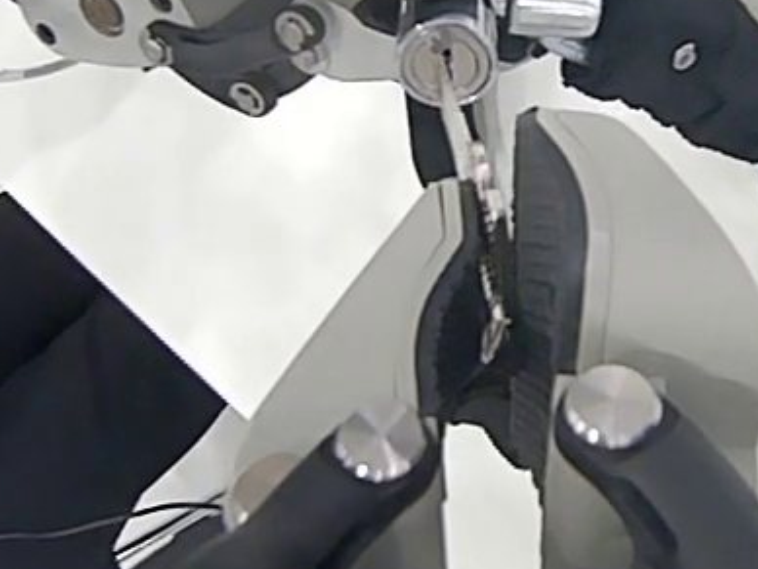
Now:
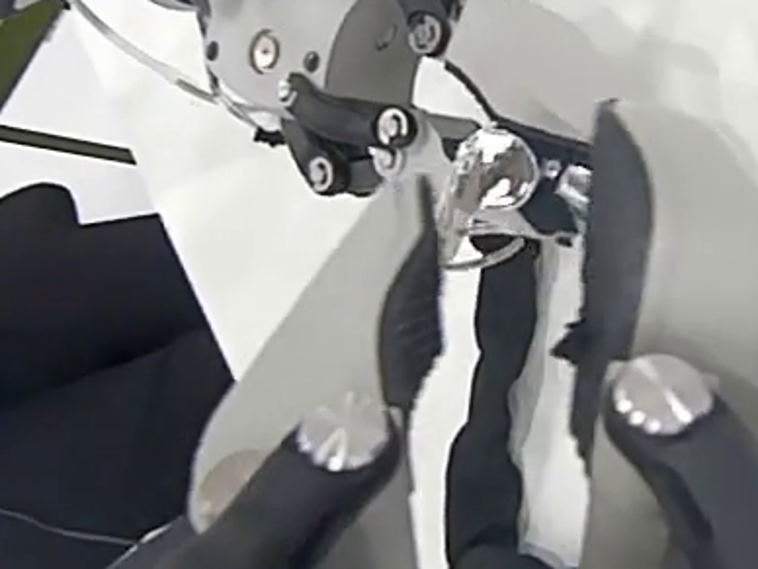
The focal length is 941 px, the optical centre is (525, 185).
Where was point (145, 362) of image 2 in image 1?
[64, 345]
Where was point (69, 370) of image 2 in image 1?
out of view
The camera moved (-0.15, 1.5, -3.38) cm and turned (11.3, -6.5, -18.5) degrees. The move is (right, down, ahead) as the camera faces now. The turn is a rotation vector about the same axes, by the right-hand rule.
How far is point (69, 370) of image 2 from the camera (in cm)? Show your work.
Match in image 1: out of view, so can't triangulate
Estimated depth ≈ 82.8 cm
